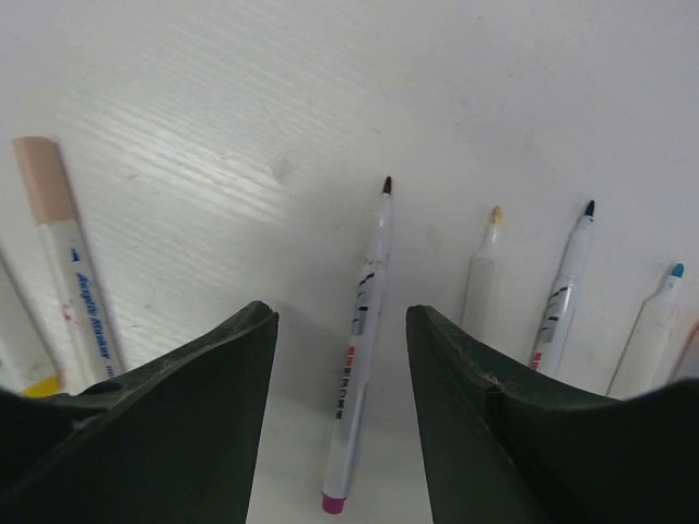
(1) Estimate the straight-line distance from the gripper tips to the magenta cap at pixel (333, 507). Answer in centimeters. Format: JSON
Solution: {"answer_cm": 8.6}
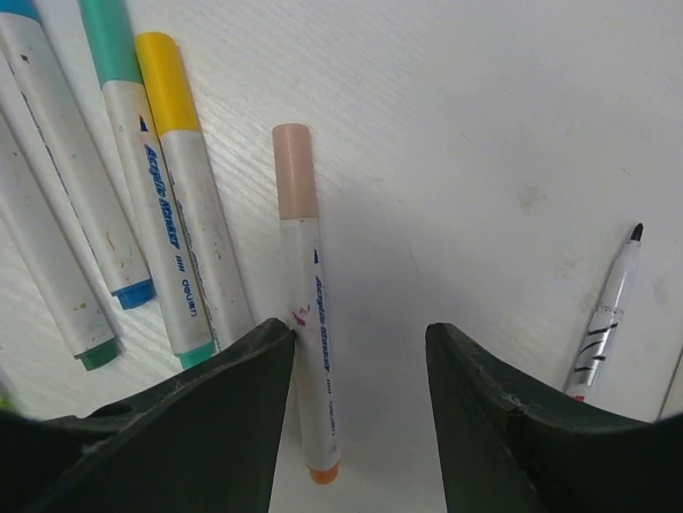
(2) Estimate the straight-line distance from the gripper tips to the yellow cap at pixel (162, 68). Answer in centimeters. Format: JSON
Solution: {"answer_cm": 10.1}
